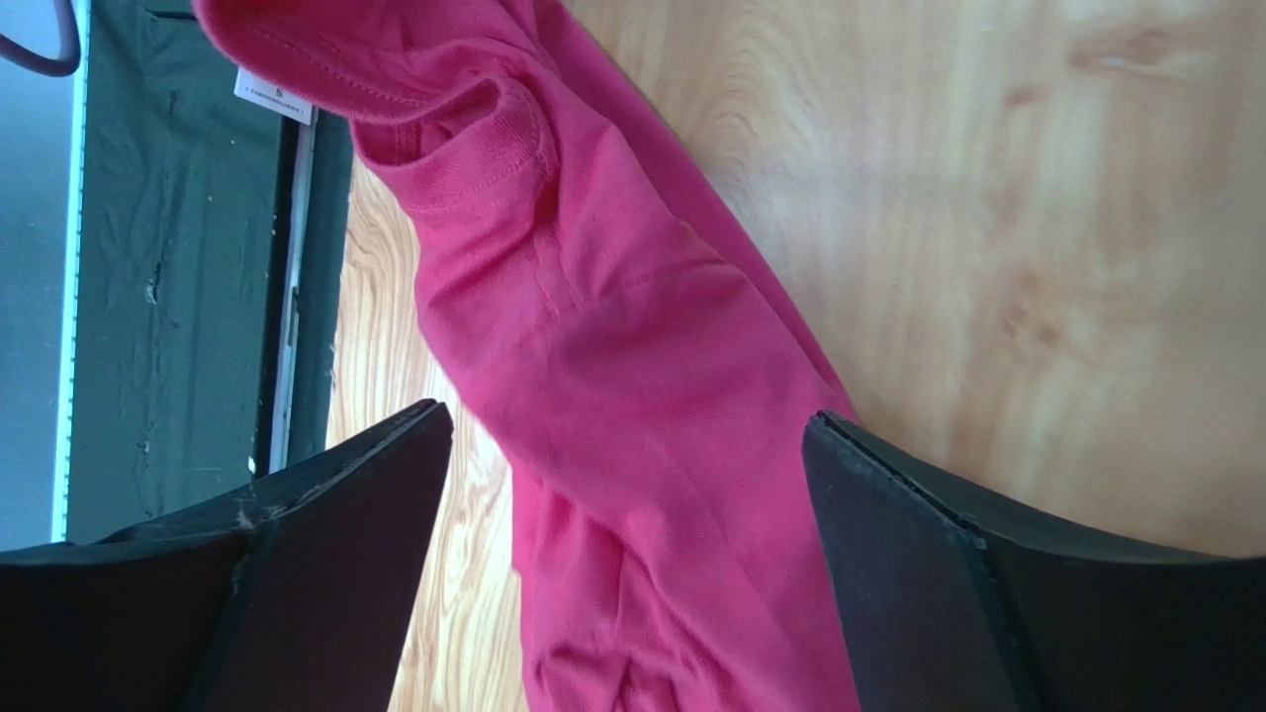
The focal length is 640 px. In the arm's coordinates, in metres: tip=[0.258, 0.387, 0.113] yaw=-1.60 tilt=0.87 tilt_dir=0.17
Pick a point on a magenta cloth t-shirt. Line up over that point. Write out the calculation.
Magenta cloth t-shirt: pixel (626, 349)
Spot straight below the gripper: (672, 396)
Error right in the image ≈ -0.015 m
Error up in the image ≈ 0.017 m
Image right, in the arm's axes = (cos(yaw), sin(yaw)) = (cos(-1.60), sin(-1.60)) = (-0.029, -1.000)
Image up, in the arm's axes = (-sin(yaw), cos(yaw)) = (1.000, -0.029)
Move = error right × image right + error up × image up = -0.015 × (-0.029, -1.000) + 0.017 × (1.000, -0.029) = (0.017, 0.015) m
Target = tip + move = (0.258, 0.387) + (0.017, 0.015) = (0.275, 0.402) m
Distance to move = √(0.017² + 0.015²) = 0.023 m
Lined up to begin with (within 0.02 m)? 0.023 ≥ 0.02, so no
